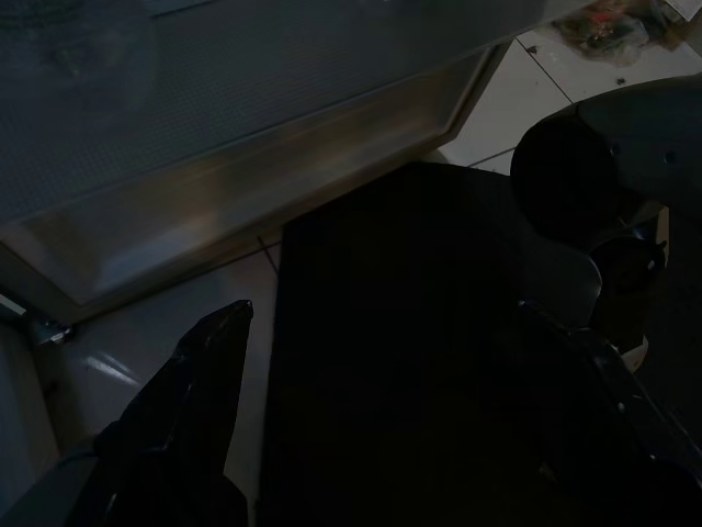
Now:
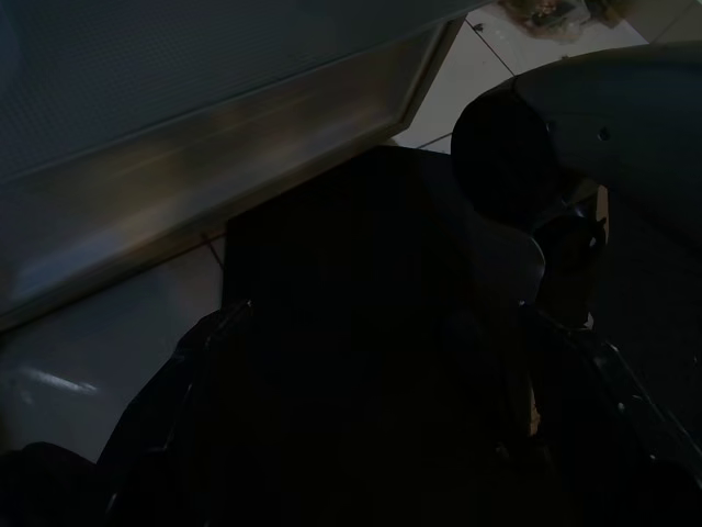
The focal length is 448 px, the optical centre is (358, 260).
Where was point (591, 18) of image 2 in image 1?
[650, 40]
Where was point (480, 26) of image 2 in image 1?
[534, 49]
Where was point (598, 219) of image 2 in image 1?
[658, 242]
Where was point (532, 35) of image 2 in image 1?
[587, 57]
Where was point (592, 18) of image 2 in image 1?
[651, 40]
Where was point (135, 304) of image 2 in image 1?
[195, 302]
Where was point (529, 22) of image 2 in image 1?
[584, 44]
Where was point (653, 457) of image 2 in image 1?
on the gripper
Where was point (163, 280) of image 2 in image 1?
[222, 281]
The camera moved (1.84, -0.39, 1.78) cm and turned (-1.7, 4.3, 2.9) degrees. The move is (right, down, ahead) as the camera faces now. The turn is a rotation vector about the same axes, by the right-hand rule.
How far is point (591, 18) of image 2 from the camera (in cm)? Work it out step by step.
Match in image 1: (650, 40)
Lens distortion: small
With the camera's turn undone = (650, 40) rotated by (1.7, -4.3, -2.9) degrees = (597, 20)
Disparity in x = 597 - 591 = 6 px, too small to triangulate
Depth by eye ≈ 90.6 cm
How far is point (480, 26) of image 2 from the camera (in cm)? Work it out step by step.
Match in image 1: (534, 49)
Lens distortion: small
With the camera's turn undone = (534, 49) rotated by (1.7, -4.3, -2.9) degrees = (488, 30)
Disparity in x = 488 - 480 = 8 px, too small to triangulate
Depth by eye ≈ 81.4 cm
